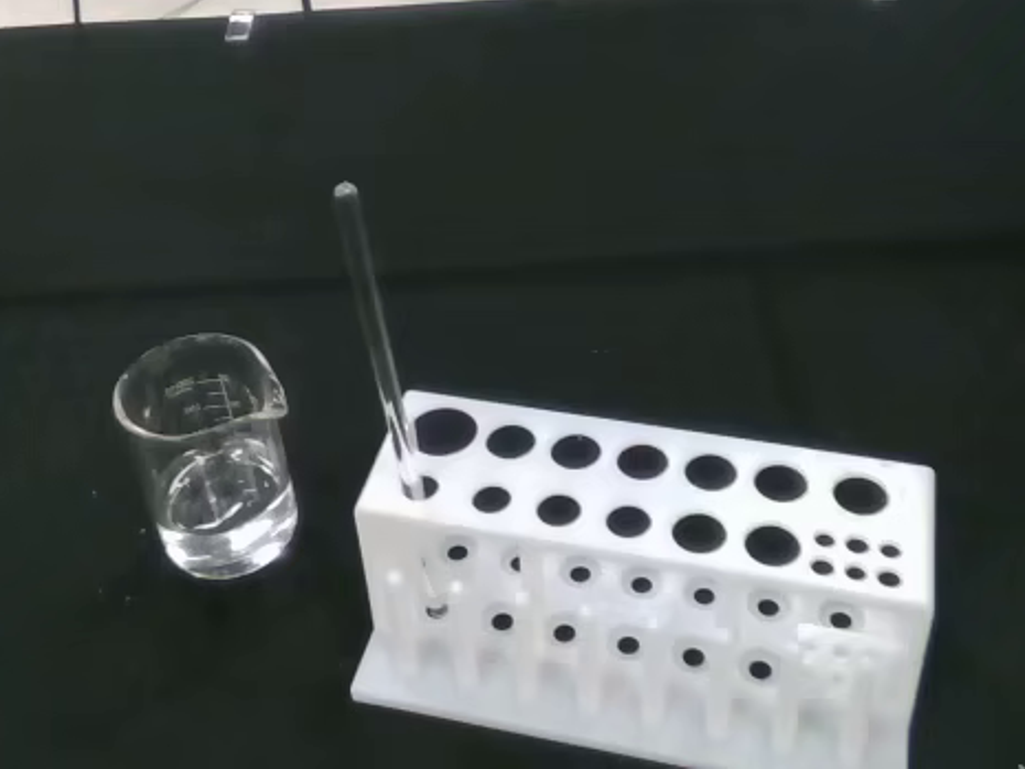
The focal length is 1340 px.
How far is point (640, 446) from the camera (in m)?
0.567
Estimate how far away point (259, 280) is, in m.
0.803
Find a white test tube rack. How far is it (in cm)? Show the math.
Location: (684, 598)
Edges: (363, 551), (928, 634)
Apparent span = sqrt((928 - 363)**2 + (634 - 551)**2) = 571 px
Real span ~ 22.5 cm
Depth = focal length * real span / apparent span = 1340 * 22.5 / 571 = 52.8 cm
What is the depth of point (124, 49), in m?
1.024
